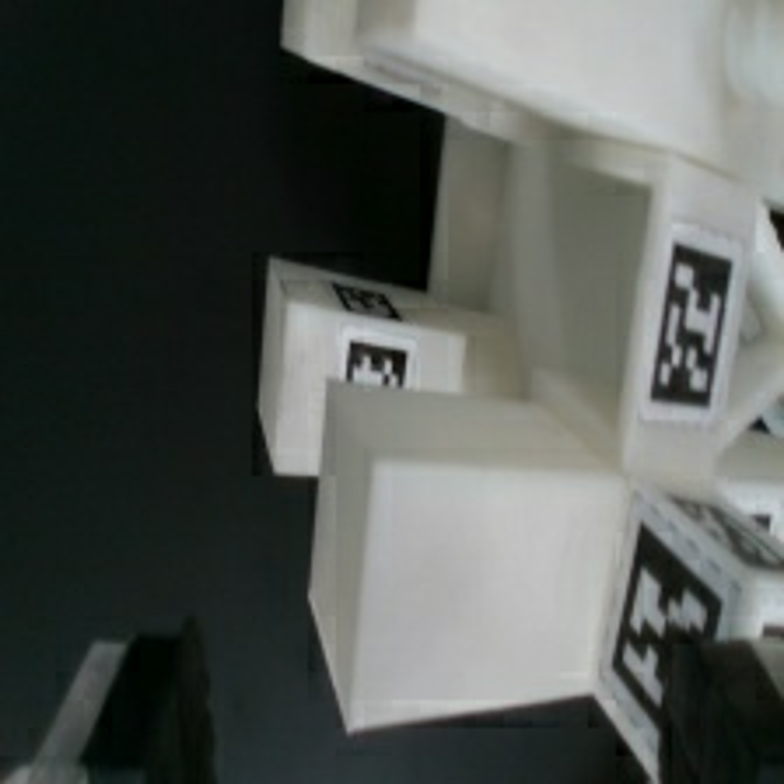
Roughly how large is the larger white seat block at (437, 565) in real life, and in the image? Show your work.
Physical size ≈ 6.8 cm
Edges: (312, 553), (612, 583)
Size in pixels = sqrt((612 - 312)^2 + (583 - 553)^2) = 301 px
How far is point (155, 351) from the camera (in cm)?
21.8
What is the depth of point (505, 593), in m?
0.115
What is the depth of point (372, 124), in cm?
21.1
